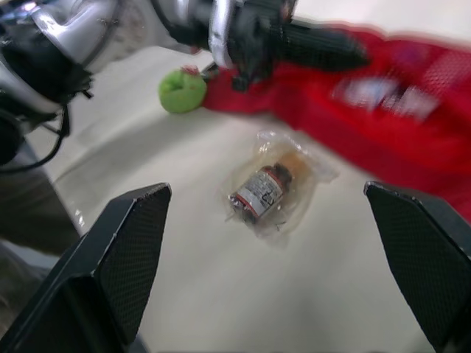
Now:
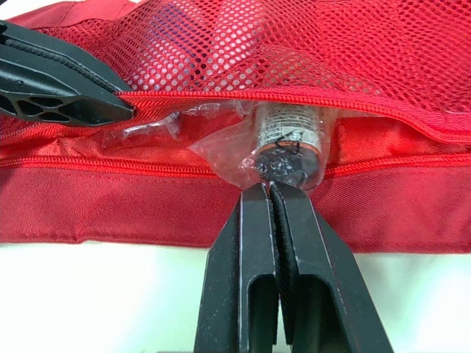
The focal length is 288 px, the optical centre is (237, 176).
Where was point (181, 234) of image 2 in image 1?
[376, 167]
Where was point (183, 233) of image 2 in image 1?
[377, 166]
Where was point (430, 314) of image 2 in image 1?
out of view
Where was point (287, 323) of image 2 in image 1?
on the gripper
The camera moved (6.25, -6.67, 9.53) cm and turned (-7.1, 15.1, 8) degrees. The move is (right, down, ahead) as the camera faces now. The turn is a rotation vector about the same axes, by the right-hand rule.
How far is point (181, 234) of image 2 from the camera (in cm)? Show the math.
In image 1: (376, 167)
Lens distortion: small
Without the rotation = (376, 167) rotated by (7.1, -15.1, -8) degrees = (288, 120)
Parallax in y = 120 - 234 = -114 px
Pixels from centre = 120 - 176 = -56 px
Depth = (focal length * move down - pixels from centre * move ahead) / parallax = (288 * (-6.67) - (-56) * 9.53) / (-114) = (-1920.96 - (-533.68)) / (-114) = -1387.28 / (-114) = 12.2 cm
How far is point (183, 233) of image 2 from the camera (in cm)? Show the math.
In image 1: (377, 166)
Lens distortion: small
Without the rotation = (377, 166) rotated by (7.1, -15.1, -8) degrees = (289, 119)
Parallax in y = 119 - 233 = -114 px
Pixels from centre = 119 - 176 = -57 px
Depth = (focal length * move down - pixels from centre * move ahead) / parallax = (288 * (-6.67) - (-57) * 9.53) / (-114) = (-1920.96 - (-543.21)) / (-114) = -1377.75 / (-114) = 12.1 cm
